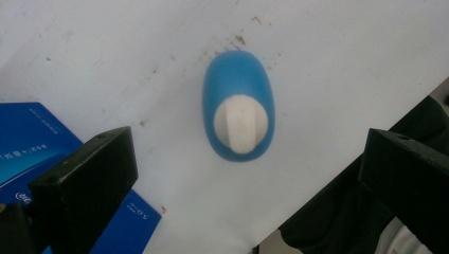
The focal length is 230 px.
- farther of the white cap and the blue carton: The blue carton.
- the white cap - width: 0.032 metres.
